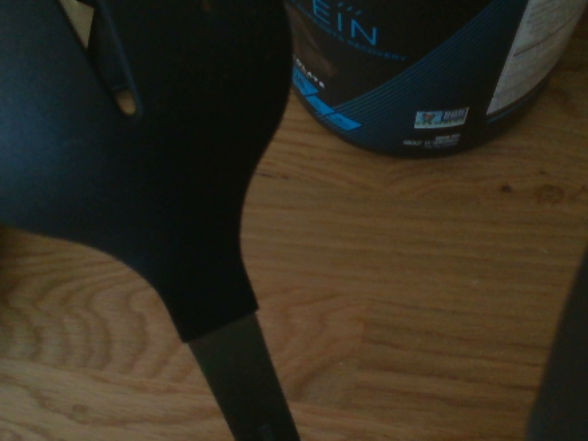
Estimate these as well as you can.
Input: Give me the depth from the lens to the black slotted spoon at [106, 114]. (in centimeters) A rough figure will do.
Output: That's 13 cm.
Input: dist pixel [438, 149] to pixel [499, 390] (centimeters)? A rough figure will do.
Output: It comes to 11 cm.
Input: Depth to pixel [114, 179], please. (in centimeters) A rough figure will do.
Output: Around 13 cm.
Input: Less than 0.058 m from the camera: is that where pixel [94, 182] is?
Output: no
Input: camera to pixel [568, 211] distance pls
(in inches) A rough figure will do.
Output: I'd estimate 14 in.
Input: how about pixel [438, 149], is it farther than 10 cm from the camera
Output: yes
